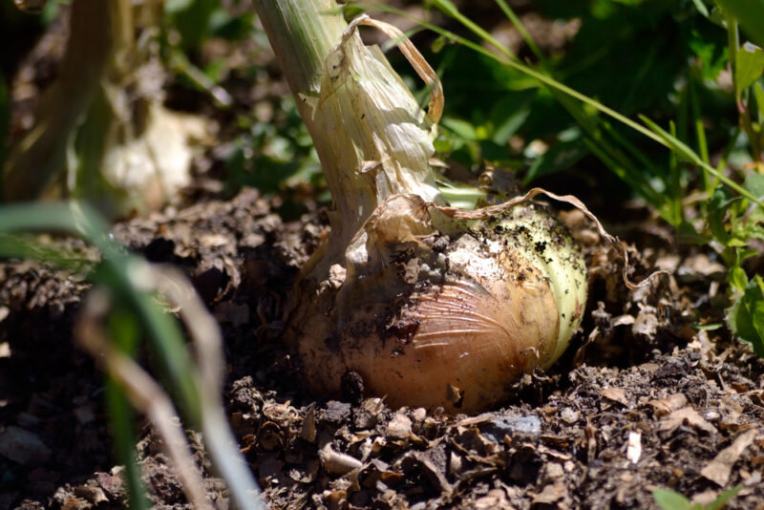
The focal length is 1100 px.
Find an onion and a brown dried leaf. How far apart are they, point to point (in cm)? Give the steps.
Onion: pixel (443, 307), depth ≈ 30.7 cm
Brown dried leaf: pixel (687, 418), depth ≈ 29.6 cm
Gap across the image ≈ 7.1 cm
Depth gap = 30.7 - 29.6 = 1.1 cm
Distance = sqrt(gap across the image^2 + depth gap^2) = sqrt(7.1^2 + 1.1^2) = 7.2 cm
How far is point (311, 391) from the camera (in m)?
0.329
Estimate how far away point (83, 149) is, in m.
0.454
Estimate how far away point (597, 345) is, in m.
0.343
